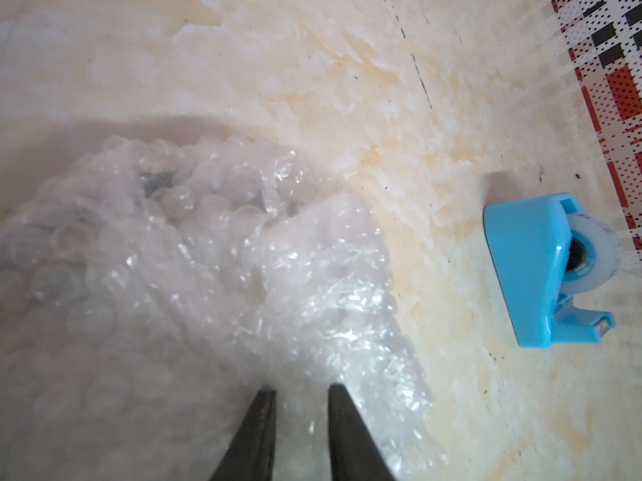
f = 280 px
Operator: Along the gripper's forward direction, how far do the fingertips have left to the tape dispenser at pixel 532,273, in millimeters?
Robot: That'd be 97 mm.
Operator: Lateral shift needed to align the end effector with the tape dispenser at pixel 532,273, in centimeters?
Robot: About 16.2 cm to the right, I think.
